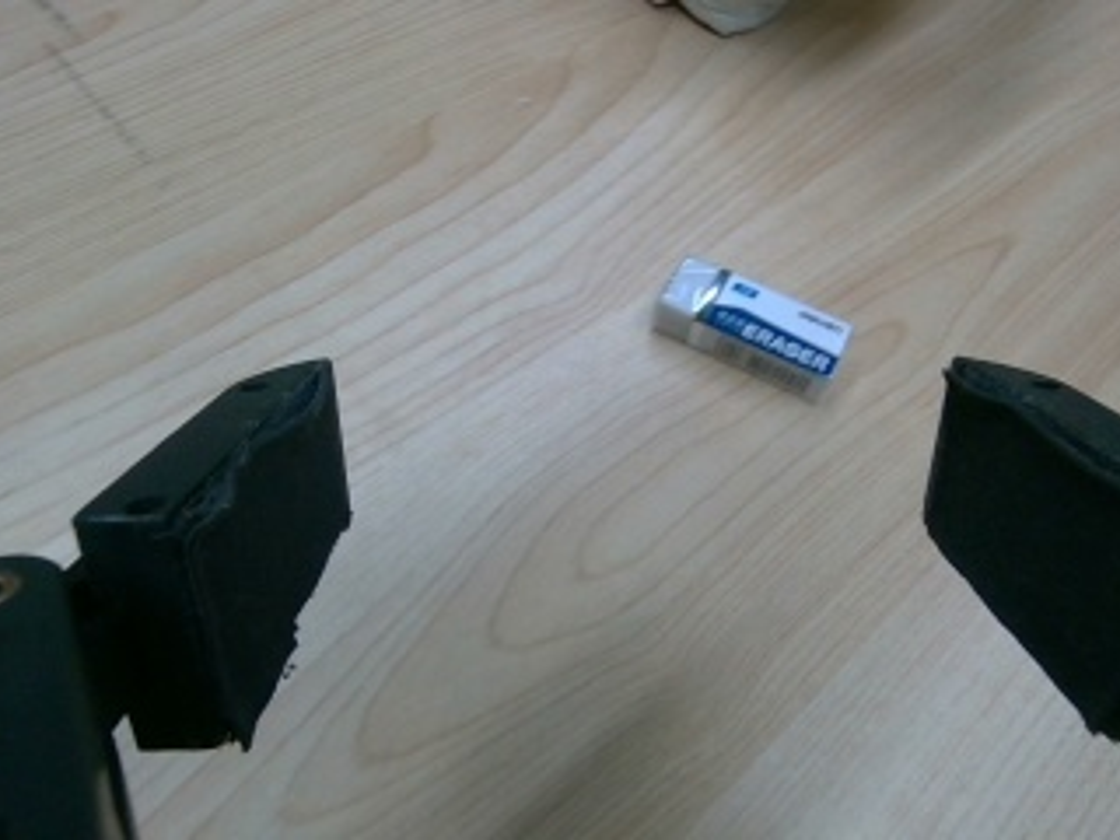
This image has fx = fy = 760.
To grasp the small white-and-blue rectangular eraser, the gripper must open about 2.0 cm.
Tip to tip, the small white-and-blue rectangular eraser measures about 4.3 cm.
